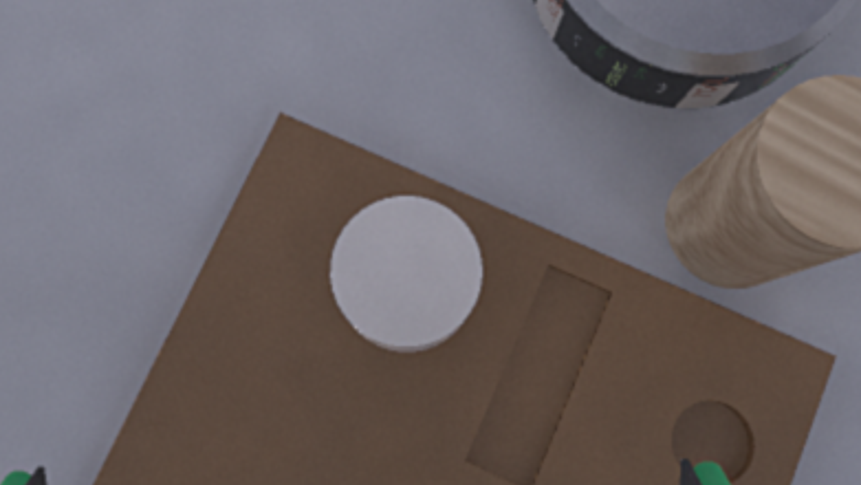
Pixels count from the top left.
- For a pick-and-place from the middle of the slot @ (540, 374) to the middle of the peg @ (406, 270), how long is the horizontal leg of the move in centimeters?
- about 4.1 centimetres
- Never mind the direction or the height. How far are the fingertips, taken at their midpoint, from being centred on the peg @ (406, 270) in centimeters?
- about 4.6 centimetres
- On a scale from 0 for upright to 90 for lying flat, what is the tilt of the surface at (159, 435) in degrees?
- about 90°
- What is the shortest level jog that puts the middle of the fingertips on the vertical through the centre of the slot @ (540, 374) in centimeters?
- about 4.6 centimetres
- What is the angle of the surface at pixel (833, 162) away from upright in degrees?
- about 90°
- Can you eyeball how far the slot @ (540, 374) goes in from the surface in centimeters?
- about 0.3 centimetres
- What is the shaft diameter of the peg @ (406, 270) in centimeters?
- about 3.5 centimetres
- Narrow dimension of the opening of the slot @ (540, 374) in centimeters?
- about 1.8 centimetres
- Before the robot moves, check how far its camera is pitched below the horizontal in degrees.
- about 80°
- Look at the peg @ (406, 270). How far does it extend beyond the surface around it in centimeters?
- about 2.4 centimetres
